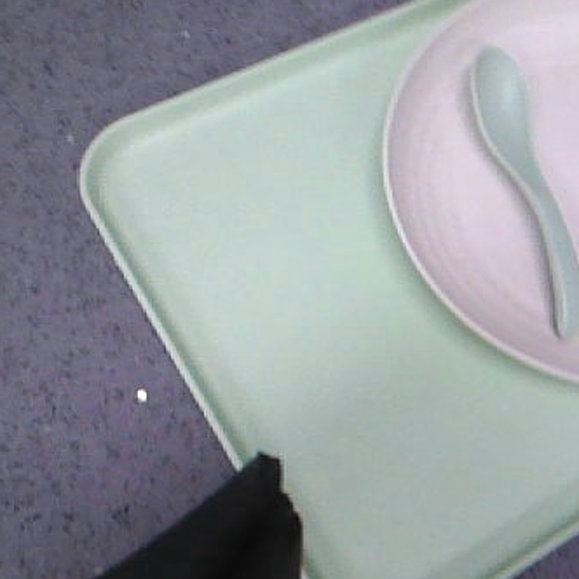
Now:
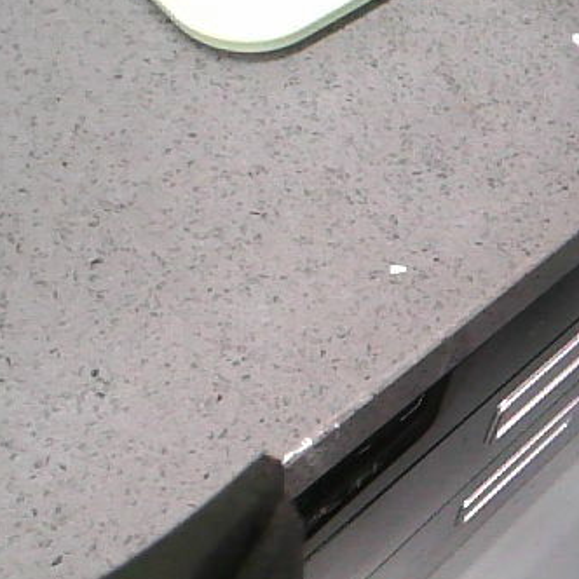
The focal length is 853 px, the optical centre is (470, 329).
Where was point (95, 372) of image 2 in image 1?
out of view
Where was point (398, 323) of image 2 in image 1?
out of view
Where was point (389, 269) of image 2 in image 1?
out of view
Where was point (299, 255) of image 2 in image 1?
out of view
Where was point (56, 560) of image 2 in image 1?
out of view
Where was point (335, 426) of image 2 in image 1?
out of view
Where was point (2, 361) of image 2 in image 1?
out of view
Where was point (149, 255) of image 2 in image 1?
out of view
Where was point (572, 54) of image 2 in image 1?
out of view
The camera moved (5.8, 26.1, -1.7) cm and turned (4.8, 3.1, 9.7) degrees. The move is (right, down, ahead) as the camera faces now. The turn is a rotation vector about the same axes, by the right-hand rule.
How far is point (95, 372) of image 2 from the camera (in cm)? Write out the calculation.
Match in image 1: out of view, so can't triangulate
Depth by eye ≈ 27.5 cm
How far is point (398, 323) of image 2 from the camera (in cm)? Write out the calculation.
Match in image 1: out of view, so can't triangulate
Depth by eye ≈ 29.5 cm
